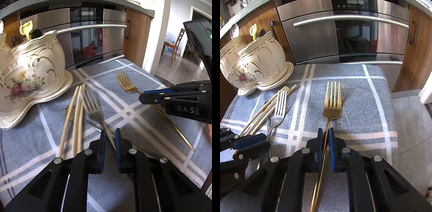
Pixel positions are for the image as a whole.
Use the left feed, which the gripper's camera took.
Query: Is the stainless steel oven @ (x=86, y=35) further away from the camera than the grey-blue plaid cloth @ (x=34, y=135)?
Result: Yes
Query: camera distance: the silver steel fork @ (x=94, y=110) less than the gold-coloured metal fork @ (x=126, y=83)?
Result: Yes
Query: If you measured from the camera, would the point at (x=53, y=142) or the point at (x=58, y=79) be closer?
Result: The point at (x=53, y=142)
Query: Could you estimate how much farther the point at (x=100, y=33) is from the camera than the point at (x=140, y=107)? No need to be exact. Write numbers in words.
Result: Twenty-seven centimetres
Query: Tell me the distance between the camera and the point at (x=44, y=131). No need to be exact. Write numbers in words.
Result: Thirteen centimetres
